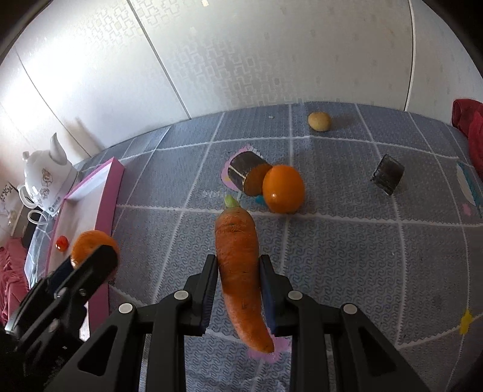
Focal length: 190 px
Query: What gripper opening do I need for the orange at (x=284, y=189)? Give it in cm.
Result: 3.4 cm.
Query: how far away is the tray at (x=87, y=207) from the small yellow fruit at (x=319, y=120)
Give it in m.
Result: 0.398 m.
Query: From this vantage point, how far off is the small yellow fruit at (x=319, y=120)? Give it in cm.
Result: 18.3 cm.
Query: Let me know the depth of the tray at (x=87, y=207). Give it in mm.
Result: 265 mm.
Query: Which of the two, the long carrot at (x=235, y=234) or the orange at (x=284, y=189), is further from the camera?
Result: The orange.
